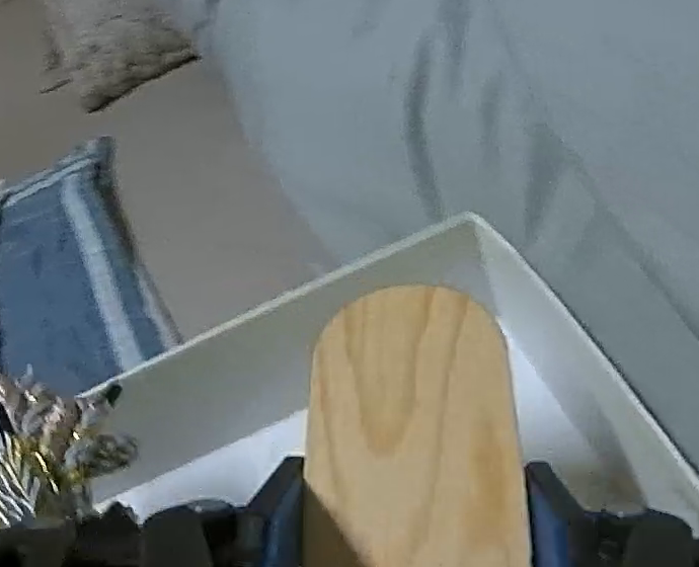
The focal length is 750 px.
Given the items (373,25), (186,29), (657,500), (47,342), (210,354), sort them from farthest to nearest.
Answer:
1. (186,29)
2. (47,342)
3. (373,25)
4. (210,354)
5. (657,500)

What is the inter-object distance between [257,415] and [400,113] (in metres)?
0.128

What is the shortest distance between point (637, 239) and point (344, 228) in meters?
0.151

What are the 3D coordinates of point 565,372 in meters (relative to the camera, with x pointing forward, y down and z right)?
(0.225, 0.027, 0.066)

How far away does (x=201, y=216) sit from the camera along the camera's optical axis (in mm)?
442

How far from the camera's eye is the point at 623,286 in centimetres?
20.6

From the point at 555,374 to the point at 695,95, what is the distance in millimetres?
100

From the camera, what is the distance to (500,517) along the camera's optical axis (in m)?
0.114

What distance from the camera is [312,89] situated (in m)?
0.341

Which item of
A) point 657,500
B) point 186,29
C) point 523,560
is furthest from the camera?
point 186,29

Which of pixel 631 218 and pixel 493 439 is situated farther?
pixel 631 218

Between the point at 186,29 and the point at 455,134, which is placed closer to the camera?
the point at 455,134

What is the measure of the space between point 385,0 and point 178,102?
0.951 ft

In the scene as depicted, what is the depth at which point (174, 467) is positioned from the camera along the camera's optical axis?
10.69 inches

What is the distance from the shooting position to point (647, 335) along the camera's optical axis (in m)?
0.197

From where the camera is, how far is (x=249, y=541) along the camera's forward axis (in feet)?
0.330

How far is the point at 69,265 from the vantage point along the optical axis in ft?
1.338

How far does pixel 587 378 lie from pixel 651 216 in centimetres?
5.0

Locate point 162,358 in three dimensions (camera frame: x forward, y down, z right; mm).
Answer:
(248, 25, -63)

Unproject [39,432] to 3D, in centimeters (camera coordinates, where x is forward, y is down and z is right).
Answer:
(18.2, 3.8, -8.1)

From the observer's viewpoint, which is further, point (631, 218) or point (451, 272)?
point (451, 272)

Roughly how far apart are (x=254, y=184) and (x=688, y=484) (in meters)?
0.338

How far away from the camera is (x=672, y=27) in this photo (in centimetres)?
19.2
